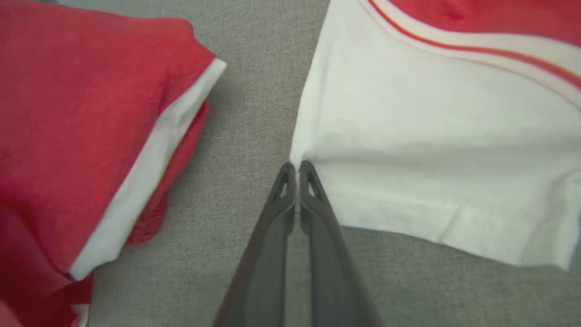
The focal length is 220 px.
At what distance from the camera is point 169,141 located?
10.6 centimetres

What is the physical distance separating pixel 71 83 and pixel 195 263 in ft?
0.343

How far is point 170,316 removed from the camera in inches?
4.88

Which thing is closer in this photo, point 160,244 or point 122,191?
point 122,191

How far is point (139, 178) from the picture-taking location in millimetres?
99

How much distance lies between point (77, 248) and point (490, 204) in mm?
188

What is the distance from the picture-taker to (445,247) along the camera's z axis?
0.098 meters

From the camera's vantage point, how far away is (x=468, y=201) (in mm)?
100

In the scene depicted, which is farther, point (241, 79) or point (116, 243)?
point (241, 79)

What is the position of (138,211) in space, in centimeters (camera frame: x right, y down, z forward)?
(-7.1, 2.6, 10.3)

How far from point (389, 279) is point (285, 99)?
0.348ft

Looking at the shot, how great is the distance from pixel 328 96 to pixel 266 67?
1.89 inches

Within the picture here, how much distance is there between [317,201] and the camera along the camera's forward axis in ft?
0.271

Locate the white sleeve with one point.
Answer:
(431, 159)

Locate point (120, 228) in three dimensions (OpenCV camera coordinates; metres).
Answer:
(-0.078, 0.033, 0.100)

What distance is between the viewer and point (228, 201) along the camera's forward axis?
127 mm

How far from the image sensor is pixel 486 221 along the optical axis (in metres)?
0.096
